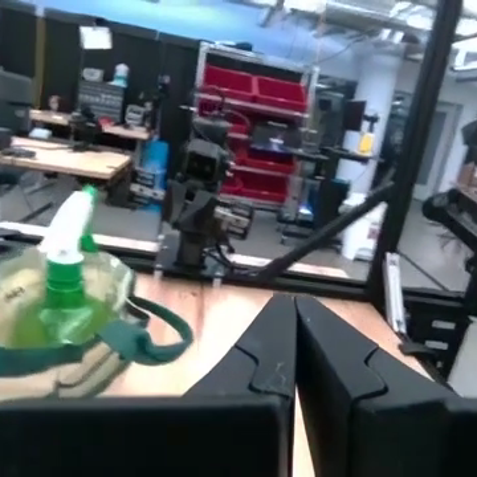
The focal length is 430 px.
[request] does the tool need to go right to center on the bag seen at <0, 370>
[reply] Nope.
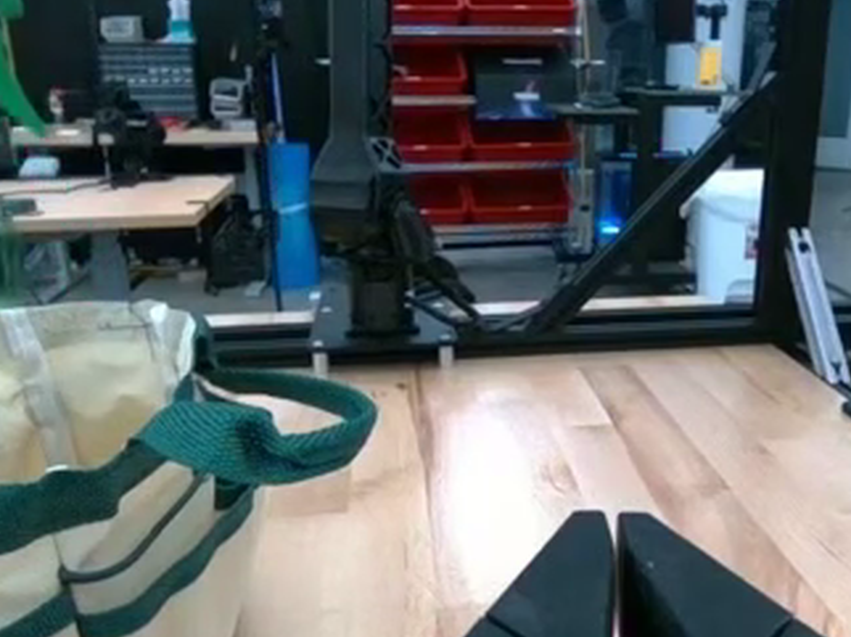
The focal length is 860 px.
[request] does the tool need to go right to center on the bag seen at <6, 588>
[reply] Nope.
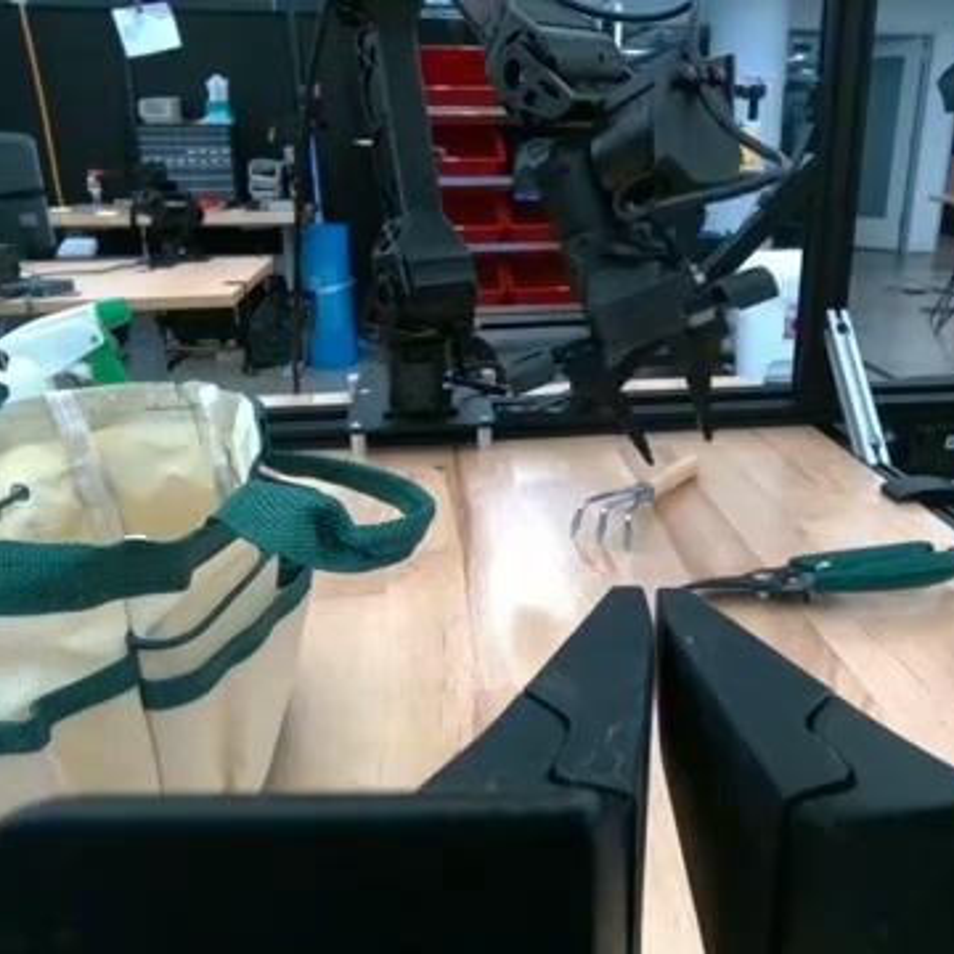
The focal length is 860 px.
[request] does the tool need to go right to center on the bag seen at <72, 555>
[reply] Nope.
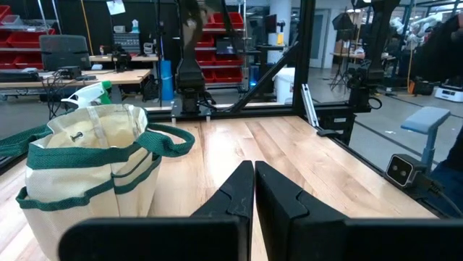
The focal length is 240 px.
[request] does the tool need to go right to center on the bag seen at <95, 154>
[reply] Nope.
